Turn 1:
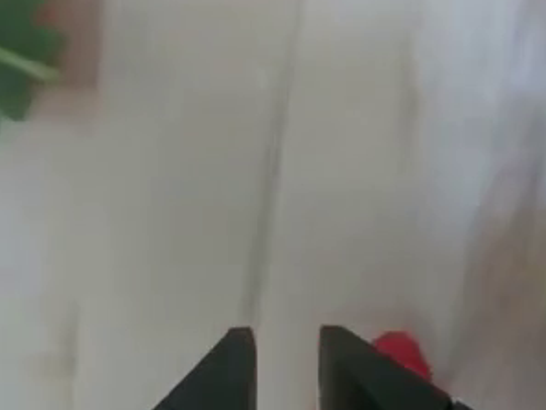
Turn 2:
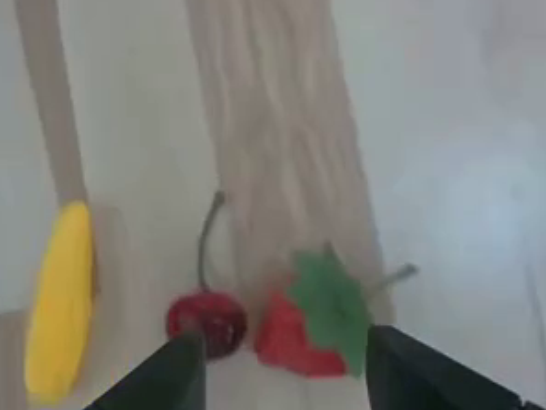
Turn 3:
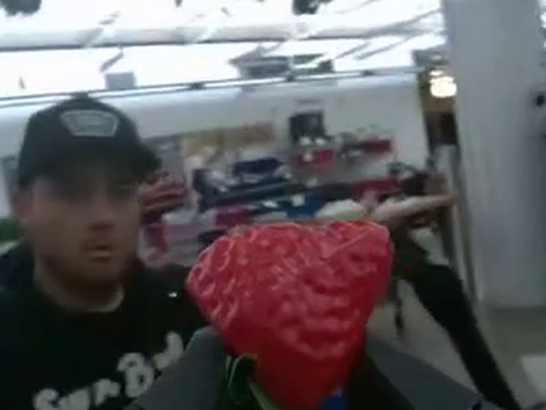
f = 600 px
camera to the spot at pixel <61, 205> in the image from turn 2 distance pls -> Maybe 0.194 m.
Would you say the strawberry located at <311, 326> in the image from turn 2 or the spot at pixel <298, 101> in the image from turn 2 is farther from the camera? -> The spot at pixel <298, 101> in the image from turn 2 is further away.
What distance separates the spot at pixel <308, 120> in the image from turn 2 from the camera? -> Estimated at 0.195 m.
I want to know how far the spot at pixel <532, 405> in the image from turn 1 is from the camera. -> The depth is 0.134 m.
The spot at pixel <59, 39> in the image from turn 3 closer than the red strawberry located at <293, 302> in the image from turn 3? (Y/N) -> N.
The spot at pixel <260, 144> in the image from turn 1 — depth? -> Maybe 0.133 m.
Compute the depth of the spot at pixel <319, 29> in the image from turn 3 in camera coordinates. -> That's 4.602 m.
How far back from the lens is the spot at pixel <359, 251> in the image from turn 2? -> Looks like 0.189 m.
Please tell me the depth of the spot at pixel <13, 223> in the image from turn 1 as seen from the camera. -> Roughly 0.142 m from the viewpoint.
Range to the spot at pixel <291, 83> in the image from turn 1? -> About 0.131 m from the camera.
